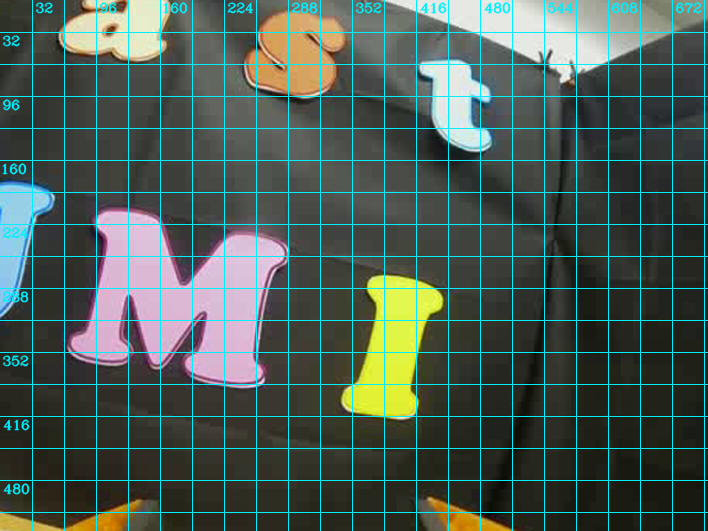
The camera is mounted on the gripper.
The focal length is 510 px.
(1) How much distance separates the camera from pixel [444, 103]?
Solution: 106.5cm
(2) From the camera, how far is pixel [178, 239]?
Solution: 84.1cm
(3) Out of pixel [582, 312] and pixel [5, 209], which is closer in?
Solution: pixel [5, 209]
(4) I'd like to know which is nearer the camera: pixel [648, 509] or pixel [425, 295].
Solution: pixel [648, 509]
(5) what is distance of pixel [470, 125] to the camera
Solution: 107.3cm
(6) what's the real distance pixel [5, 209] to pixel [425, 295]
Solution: 80.0cm
